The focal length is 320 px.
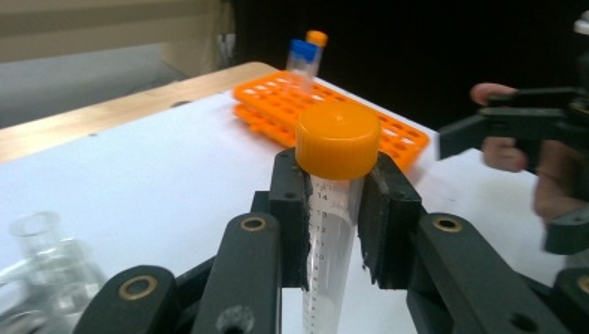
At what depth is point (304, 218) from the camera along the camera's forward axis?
8.4cm

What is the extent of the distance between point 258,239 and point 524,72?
1.055 metres

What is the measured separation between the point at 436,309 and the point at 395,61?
1.157 meters

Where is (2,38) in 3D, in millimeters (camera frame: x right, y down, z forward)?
(-1032, -456, 1148)

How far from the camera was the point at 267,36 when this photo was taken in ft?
4.792

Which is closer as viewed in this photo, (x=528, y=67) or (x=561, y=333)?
(x=561, y=333)

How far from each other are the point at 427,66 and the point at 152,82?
1.565 meters

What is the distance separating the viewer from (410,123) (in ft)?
1.705

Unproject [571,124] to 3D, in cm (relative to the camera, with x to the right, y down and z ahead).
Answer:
(18.0, -2.8, 20.7)

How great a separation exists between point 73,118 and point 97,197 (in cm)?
19.2

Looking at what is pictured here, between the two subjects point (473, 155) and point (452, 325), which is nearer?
point (452, 325)

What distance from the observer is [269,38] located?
146.1cm

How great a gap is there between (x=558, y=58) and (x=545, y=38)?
6.3cm

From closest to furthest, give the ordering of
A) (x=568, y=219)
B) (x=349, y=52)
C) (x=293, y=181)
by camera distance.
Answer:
1. (x=293, y=181)
2. (x=568, y=219)
3. (x=349, y=52)

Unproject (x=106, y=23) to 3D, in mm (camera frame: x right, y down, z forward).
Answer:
(-796, -610, 1372)

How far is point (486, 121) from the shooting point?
0.762 feet

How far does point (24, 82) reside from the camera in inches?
67.33

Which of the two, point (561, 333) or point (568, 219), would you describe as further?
point (568, 219)

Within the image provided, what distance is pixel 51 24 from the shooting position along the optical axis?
4.046 feet

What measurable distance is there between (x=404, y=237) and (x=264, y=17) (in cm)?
150.2

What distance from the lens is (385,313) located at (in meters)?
0.260

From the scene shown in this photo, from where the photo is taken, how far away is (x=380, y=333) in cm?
24.7

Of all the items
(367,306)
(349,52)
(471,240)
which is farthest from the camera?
(349,52)
